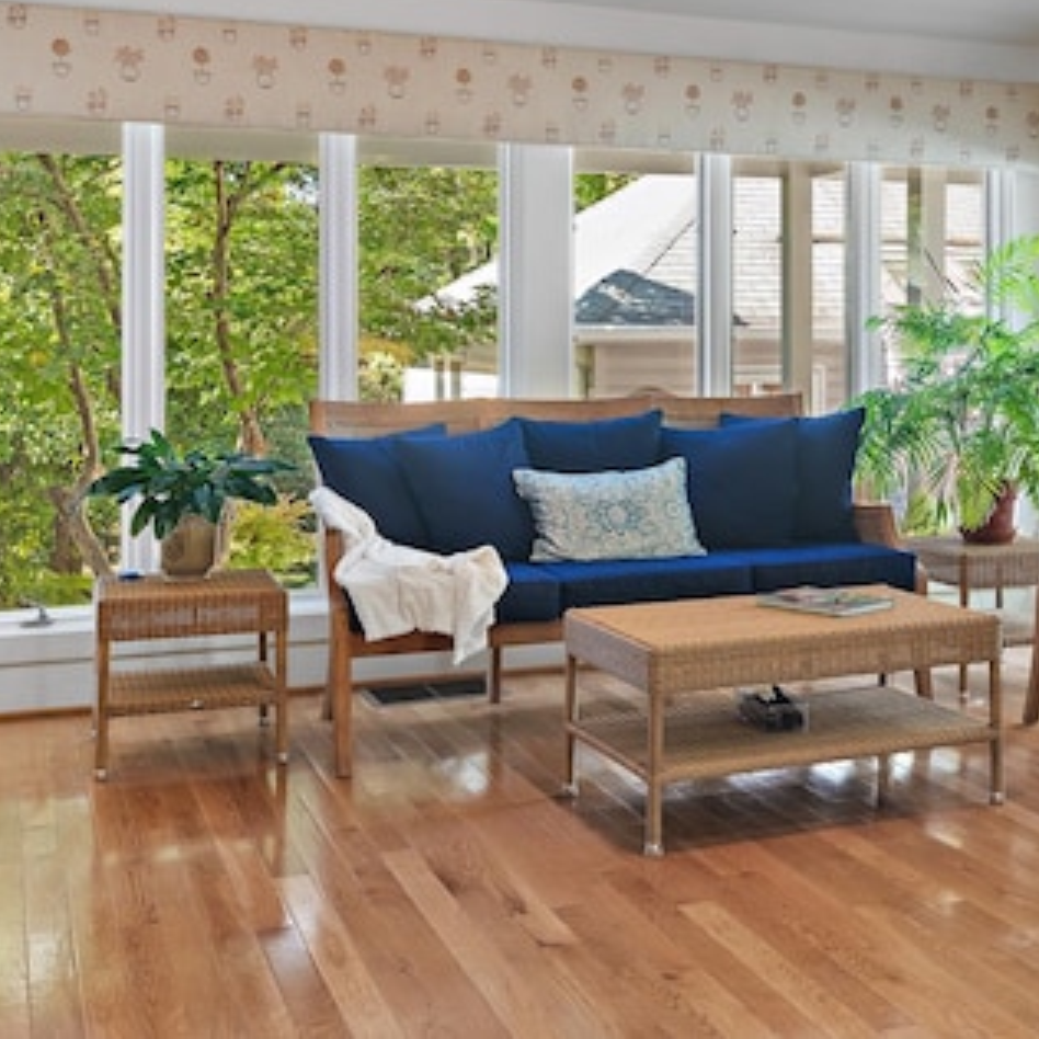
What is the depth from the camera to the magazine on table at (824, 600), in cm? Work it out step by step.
Edge pixels: (759, 599), (892, 604)
Actual span across the line of sight ~ 35.1 cm
Span in the image = sqrt((892 - 759)**2 + (604 - 599)**2) = 133 px
Focal length ~ 1630 px
Depth = focal length * actual span / span in the image = 1630 * 35.1 / 133 = 430.2 cm
